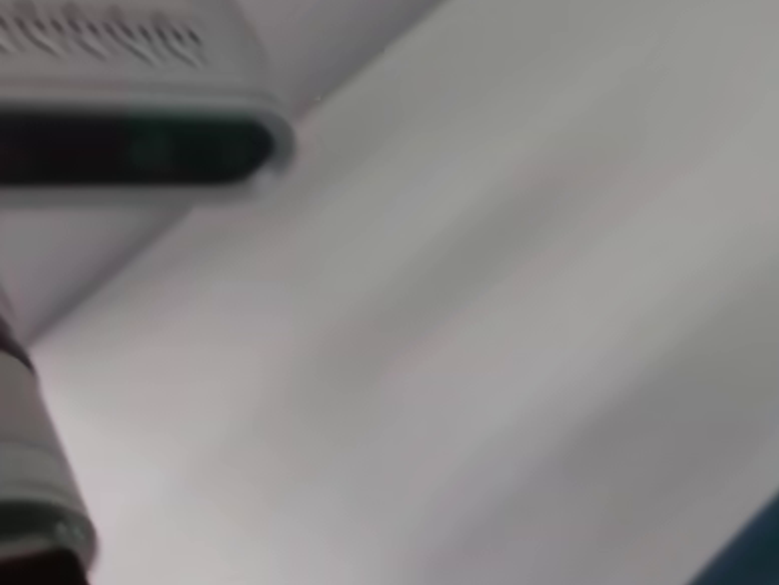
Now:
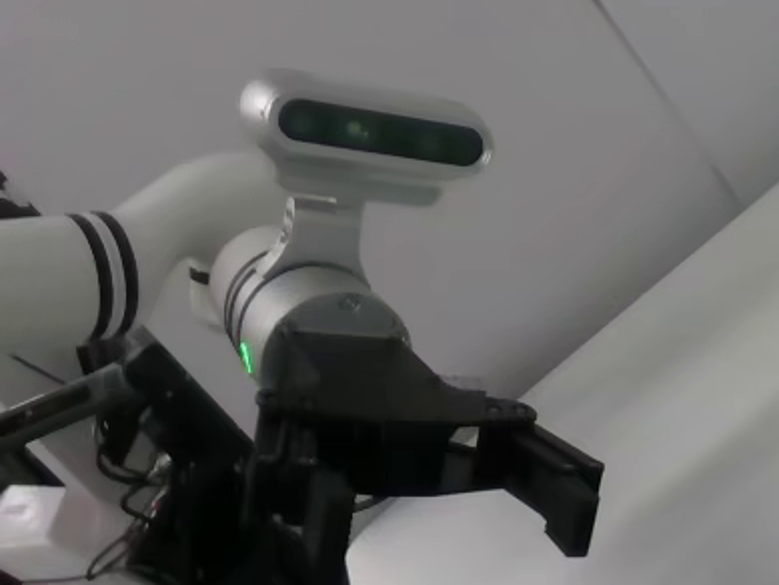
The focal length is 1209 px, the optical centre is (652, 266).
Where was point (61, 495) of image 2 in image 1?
out of view
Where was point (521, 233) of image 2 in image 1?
out of view
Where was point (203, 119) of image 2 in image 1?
out of view
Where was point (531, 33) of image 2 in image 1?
out of view
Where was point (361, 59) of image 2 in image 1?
out of view
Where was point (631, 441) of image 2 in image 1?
[363, 284]
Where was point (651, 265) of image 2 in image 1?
out of view
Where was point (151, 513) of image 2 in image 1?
out of view
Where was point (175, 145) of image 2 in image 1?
out of view
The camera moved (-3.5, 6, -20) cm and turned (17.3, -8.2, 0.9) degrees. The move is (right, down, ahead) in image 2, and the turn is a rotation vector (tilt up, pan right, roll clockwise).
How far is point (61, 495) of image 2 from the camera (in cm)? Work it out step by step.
Same point in image 1: out of view, so can't triangulate
Depth by eye ≈ 176.6 cm
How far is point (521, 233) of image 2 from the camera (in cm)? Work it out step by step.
Same point in image 1: out of view, so can't triangulate
Depth by eye ≈ 93.1 cm
